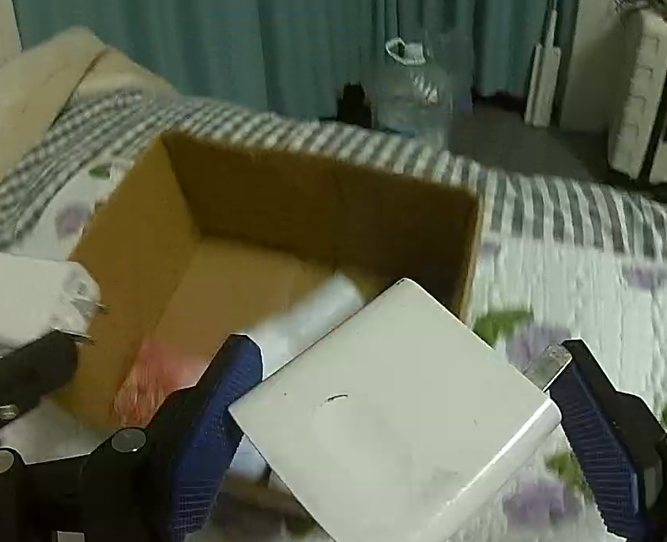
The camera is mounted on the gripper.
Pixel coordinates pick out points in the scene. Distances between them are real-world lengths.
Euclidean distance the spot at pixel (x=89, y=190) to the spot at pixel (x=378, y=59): 1924 mm
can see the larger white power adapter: yes
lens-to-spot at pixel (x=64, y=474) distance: 76 mm
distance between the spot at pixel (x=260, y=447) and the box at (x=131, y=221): 255 mm
